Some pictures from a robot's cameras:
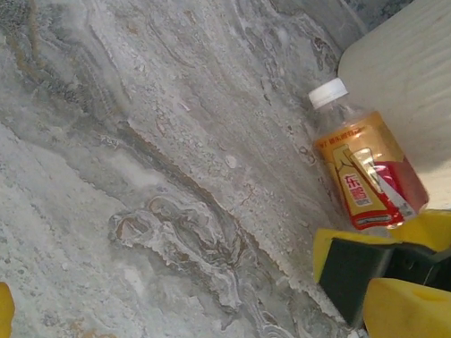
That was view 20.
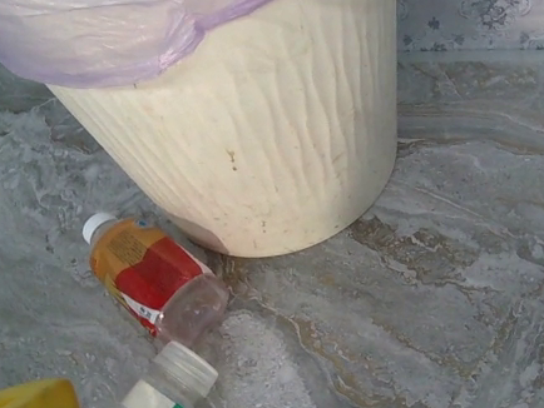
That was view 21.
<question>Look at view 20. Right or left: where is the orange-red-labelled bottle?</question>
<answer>Right</answer>
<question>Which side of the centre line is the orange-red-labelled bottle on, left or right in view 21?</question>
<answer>Left</answer>
